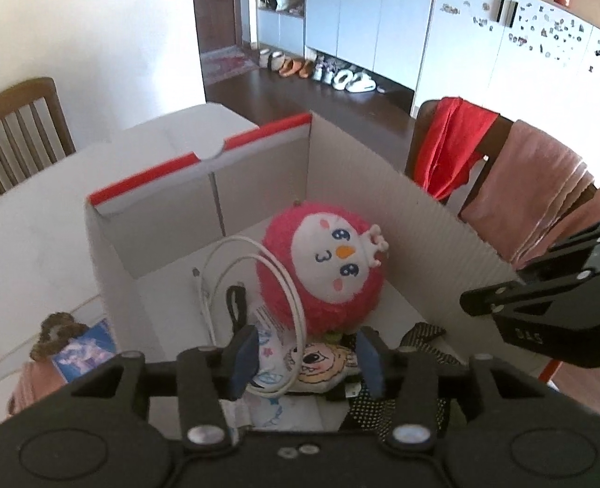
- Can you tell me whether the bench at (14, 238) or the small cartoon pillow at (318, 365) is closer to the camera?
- The small cartoon pillow.
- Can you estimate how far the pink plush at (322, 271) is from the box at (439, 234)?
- Around 7.6 centimetres.
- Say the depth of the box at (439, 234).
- Around 20.3 centimetres.
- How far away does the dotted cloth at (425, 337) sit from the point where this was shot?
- Around 23.0 centimetres.
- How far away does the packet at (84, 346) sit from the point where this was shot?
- Around 20.3 centimetres.
